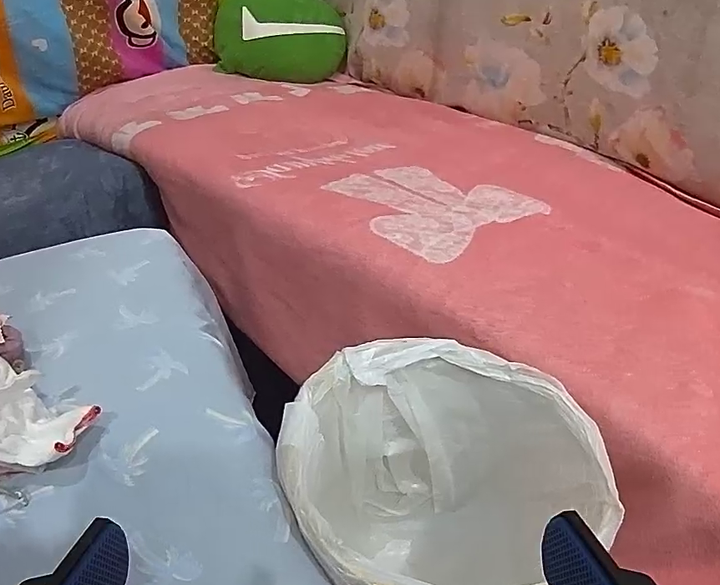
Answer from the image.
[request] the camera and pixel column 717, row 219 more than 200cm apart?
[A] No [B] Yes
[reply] [A]
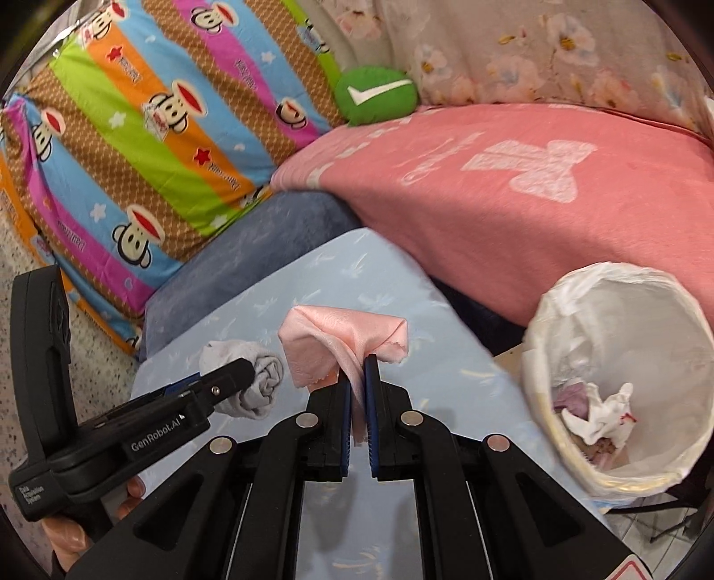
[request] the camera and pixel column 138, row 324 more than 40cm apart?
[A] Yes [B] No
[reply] [A]
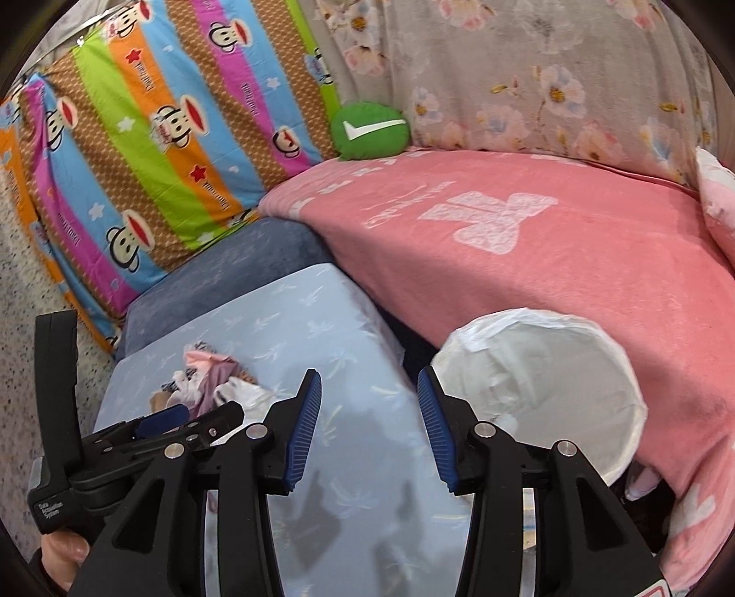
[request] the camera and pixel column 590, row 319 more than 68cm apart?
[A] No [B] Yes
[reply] [A]
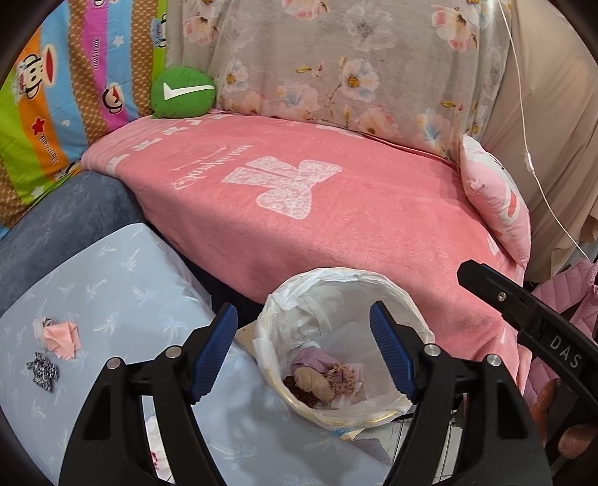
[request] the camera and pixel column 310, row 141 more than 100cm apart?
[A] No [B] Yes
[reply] [A]
